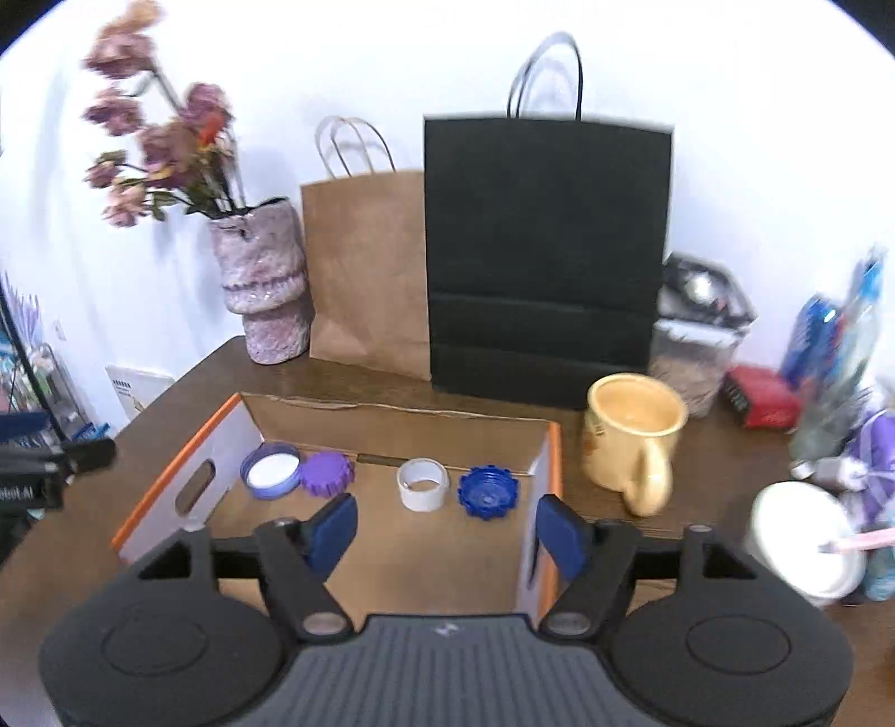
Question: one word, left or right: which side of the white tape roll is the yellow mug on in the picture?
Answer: right

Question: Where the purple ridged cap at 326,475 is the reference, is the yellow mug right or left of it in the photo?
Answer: right

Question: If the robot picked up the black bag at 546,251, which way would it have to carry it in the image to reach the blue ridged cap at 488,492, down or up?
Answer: down

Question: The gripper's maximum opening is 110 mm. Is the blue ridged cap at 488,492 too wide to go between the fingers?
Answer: no

